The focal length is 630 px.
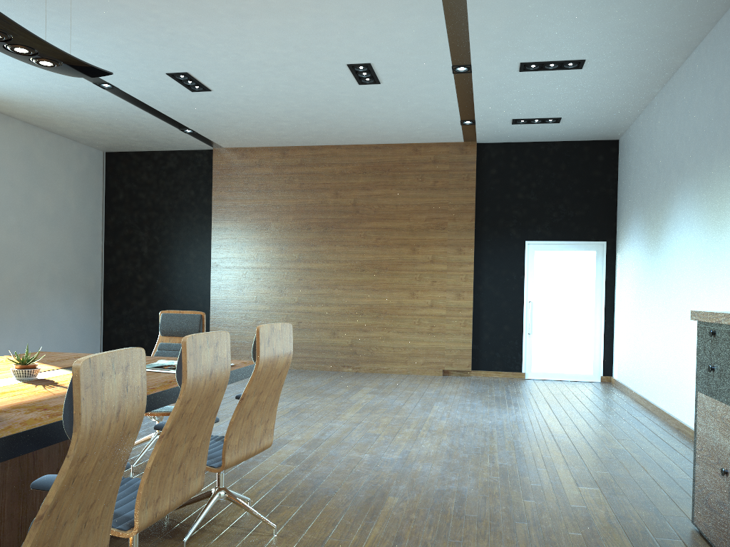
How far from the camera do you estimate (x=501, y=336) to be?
9.97 metres

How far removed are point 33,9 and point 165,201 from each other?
5.61m

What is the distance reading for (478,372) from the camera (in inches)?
394

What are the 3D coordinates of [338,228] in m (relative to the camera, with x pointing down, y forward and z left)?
(-1.21, 10.36, 0.44)

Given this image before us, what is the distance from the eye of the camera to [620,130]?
9092 mm

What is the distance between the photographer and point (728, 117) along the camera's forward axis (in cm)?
518

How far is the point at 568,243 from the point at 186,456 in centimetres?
830

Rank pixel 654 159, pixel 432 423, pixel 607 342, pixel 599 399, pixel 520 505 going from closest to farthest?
pixel 520 505
pixel 432 423
pixel 654 159
pixel 599 399
pixel 607 342

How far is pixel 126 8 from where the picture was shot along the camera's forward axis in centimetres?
546

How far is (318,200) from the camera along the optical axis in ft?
34.2

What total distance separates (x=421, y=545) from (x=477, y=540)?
0.31 metres

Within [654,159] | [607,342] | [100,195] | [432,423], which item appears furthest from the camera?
[100,195]

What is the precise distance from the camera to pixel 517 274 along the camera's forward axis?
9.91m

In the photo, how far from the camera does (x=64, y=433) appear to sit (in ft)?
7.73

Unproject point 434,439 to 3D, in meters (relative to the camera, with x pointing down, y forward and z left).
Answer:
(1.22, 5.65, -0.62)

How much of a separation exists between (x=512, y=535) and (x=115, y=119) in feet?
26.7

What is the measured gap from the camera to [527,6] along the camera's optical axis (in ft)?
17.2

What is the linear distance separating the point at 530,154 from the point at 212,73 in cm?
513

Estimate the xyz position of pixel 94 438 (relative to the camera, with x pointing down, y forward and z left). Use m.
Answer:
(0.34, 1.58, 0.68)

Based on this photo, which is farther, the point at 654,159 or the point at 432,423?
the point at 654,159

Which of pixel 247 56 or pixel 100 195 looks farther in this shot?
pixel 100 195

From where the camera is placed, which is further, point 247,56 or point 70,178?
point 70,178

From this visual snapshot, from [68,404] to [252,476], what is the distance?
9.99ft
